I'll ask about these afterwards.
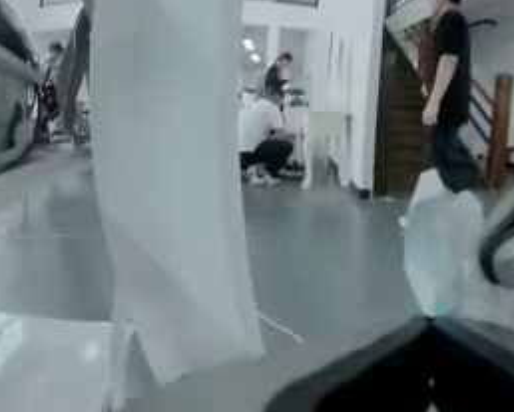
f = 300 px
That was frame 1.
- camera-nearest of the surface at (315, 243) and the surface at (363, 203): The surface at (315, 243).
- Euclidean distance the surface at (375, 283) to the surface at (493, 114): 2.31 m.
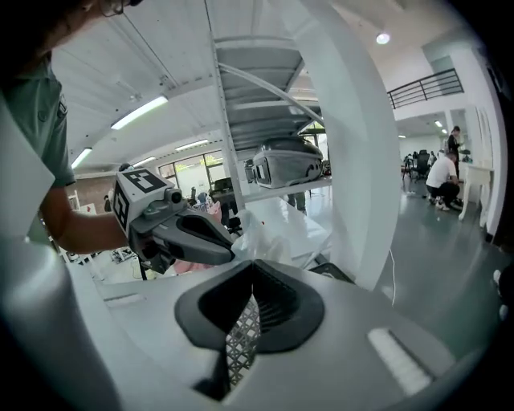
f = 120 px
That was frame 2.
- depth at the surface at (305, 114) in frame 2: 0.64 m.
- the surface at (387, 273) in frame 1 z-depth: 1.43 m.
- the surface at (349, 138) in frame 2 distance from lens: 0.35 m.
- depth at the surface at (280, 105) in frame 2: 0.49 m.
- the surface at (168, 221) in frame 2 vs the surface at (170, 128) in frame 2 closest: The surface at (168, 221) in frame 2.
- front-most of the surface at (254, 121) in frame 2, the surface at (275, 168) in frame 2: The surface at (275, 168) in frame 2.
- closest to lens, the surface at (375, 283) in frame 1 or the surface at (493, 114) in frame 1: The surface at (375, 283) in frame 1.
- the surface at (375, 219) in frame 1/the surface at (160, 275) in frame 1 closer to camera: The surface at (160, 275) in frame 1.
